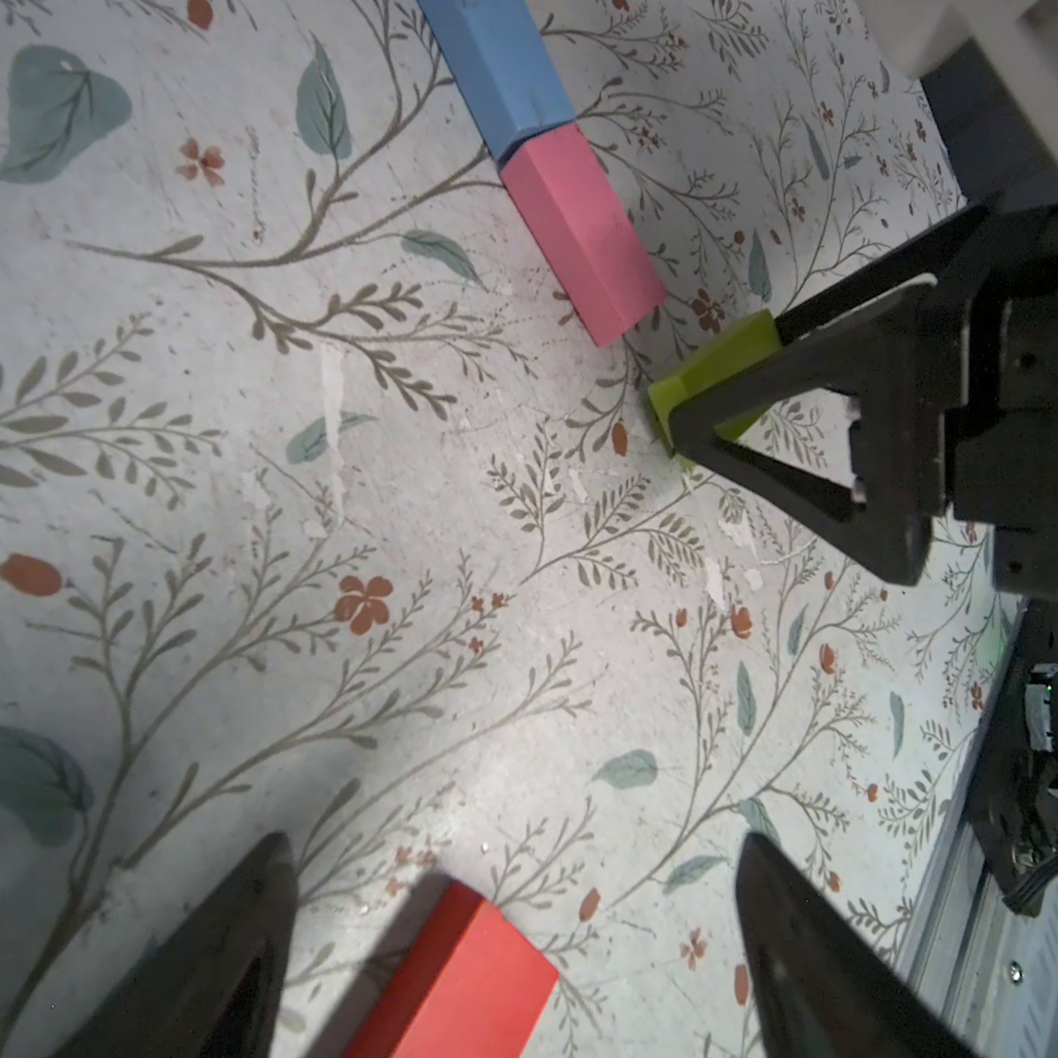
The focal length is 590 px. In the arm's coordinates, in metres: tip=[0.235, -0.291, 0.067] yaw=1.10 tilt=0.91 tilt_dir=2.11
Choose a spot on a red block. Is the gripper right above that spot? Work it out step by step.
Red block: pixel (455, 981)
Spot straight below the gripper: (388, 813)
Gap right in the picture ~ 0.010 m
Gap up in the picture ~ -0.029 m
Picture right, in the arm's axes = (cos(yaw), sin(yaw)) = (cos(1.10), sin(1.10)) = (0.454, 0.891)
Picture up, in the arm's axes = (-sin(yaw), cos(yaw)) = (-0.891, 0.454)
Move = gap right * picture right + gap up * picture up = 0.010 * (0.454, 0.891) + (-0.029) * (-0.891, 0.454) = (0.030, -0.004) m
New position = tip + move = (0.235, -0.291) + (0.030, -0.004) = (0.265, -0.295) m
Distance to move = sqrt(0.030**2 + (-0.004)**2) = 0.030 m
Lined up (within 0.02 m)? 0.030 >= 0.02, so no
